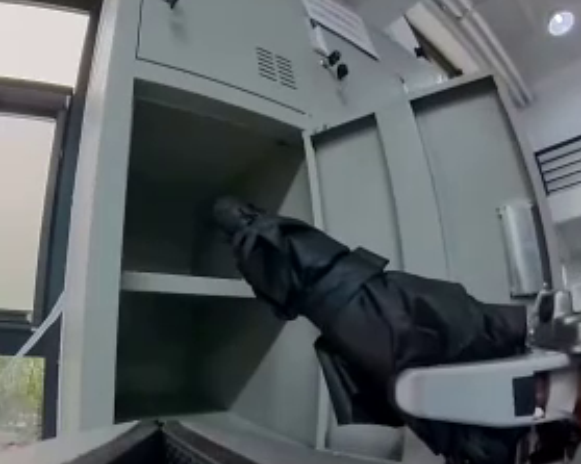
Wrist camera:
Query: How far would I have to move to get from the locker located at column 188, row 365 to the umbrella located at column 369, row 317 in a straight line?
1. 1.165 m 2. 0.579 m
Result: 2.
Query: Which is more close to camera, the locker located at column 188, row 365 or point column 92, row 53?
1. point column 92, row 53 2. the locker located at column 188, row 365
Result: 2.
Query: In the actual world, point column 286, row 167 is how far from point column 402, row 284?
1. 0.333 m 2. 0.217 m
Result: 1.
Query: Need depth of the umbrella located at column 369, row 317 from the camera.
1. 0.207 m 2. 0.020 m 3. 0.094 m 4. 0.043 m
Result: 1.
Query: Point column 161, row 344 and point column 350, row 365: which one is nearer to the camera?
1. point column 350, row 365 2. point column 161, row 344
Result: 1.
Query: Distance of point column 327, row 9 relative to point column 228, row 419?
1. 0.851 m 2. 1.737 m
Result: 1.
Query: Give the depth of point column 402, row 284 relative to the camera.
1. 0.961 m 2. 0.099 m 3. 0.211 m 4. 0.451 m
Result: 3.
